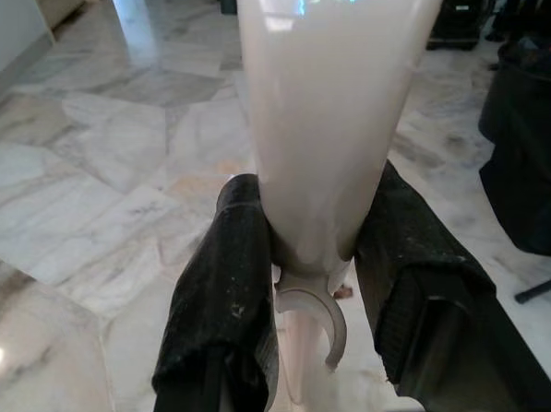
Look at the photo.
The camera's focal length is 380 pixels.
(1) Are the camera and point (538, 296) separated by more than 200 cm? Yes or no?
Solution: No.
